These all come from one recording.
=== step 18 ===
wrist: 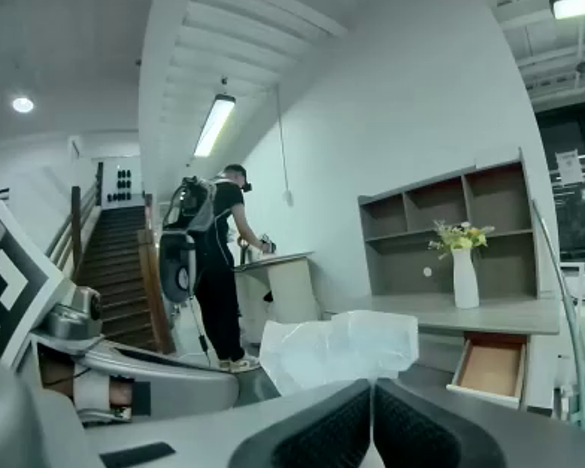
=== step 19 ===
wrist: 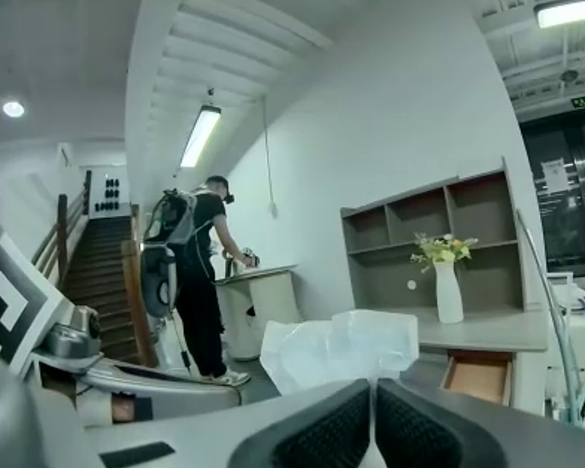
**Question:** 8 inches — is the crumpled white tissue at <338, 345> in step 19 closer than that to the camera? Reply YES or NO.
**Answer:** YES

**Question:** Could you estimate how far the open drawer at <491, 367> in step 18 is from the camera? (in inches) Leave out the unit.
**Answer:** 16.6

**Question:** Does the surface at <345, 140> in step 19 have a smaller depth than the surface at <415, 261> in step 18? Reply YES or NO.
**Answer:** NO

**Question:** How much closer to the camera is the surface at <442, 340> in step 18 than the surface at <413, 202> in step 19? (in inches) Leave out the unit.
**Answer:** 16.1

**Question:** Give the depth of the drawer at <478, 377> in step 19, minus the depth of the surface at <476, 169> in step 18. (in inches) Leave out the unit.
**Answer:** -11.2

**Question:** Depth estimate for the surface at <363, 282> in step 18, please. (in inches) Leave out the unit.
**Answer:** 57.5

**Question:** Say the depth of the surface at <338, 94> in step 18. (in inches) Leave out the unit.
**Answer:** 65.6

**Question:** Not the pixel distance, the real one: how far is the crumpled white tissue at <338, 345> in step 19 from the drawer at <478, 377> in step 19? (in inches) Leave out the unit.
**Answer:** 27.7

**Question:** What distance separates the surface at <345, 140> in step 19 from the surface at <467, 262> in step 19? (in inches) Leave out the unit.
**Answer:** 43.6

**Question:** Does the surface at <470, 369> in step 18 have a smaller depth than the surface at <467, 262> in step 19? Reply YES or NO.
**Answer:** YES

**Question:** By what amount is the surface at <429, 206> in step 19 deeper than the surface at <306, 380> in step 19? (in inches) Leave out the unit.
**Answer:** 33.6

